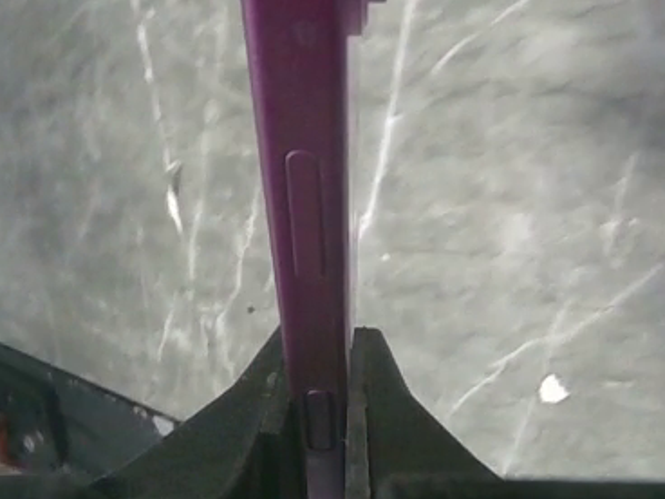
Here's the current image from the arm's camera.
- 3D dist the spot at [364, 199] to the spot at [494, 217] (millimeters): 50
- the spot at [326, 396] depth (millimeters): 102
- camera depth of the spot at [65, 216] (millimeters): 402
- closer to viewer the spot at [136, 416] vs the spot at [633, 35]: spot at [633, 35]
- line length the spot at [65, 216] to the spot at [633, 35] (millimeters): 302
